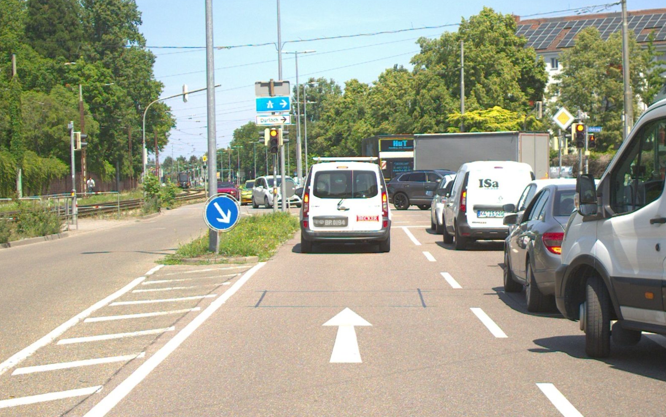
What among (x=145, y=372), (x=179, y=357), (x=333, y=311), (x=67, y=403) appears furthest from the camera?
(x=333, y=311)

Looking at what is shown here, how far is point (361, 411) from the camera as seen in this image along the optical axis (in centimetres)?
933

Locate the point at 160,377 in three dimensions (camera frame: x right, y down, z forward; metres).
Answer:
(-1.29, 1.26, 10.85)

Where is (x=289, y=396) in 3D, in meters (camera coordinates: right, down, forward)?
(-0.30, 1.28, 9.93)

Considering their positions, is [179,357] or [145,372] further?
[179,357]

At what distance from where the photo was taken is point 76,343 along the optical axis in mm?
13089

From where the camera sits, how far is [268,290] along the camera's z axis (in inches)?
749

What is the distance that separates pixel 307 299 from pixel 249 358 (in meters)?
5.52

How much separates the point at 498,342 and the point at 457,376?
2.28 meters

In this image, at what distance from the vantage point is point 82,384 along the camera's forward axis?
34.6 ft

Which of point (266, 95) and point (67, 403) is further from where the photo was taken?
point (266, 95)

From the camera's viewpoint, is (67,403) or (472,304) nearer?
(67,403)

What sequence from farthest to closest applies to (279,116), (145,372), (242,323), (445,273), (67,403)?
(279,116), (445,273), (242,323), (145,372), (67,403)

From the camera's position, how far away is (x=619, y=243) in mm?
11733

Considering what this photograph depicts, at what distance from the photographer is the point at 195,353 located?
40.7 ft

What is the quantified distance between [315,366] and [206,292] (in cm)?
759

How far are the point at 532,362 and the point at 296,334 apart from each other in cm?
281

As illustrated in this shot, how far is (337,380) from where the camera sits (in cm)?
1074

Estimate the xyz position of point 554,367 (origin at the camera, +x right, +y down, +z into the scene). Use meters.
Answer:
(1.78, 1.27, 11.58)

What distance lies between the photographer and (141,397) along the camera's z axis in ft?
32.5

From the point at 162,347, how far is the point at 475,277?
941 cm

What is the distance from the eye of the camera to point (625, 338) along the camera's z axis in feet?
38.4

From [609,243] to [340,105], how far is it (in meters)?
38.0
